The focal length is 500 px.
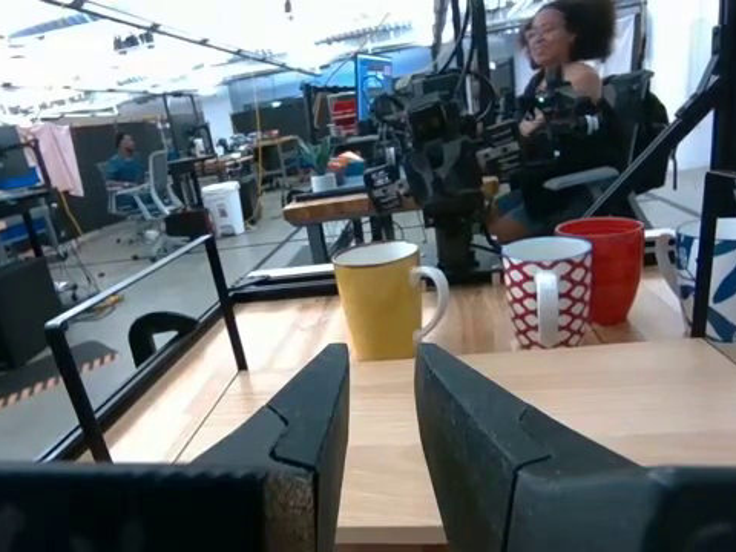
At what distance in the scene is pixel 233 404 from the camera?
0.411 m

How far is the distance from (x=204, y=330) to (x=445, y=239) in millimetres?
377

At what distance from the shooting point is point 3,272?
3.219 metres

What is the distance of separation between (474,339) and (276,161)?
475.7 centimetres

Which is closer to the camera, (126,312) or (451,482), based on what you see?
(451,482)

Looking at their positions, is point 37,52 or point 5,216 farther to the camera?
point 37,52

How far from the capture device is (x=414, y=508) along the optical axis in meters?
0.275

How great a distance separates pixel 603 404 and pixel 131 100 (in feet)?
17.749

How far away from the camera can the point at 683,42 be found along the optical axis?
12.211 ft

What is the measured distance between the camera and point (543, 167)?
1.796m

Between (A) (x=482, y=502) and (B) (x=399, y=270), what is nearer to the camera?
(A) (x=482, y=502)

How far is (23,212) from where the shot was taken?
150.33 inches

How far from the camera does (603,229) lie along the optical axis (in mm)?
593

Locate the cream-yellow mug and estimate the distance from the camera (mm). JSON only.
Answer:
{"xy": [384, 299], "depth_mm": 495}

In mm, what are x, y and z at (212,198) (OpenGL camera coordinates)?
(-1656, 821, -5197)

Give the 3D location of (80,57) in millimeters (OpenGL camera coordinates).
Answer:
(-2743, 2085, -4574)

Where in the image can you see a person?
(569, 92)

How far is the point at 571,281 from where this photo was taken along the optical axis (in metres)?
0.479

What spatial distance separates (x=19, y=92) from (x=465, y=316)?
17.828 feet
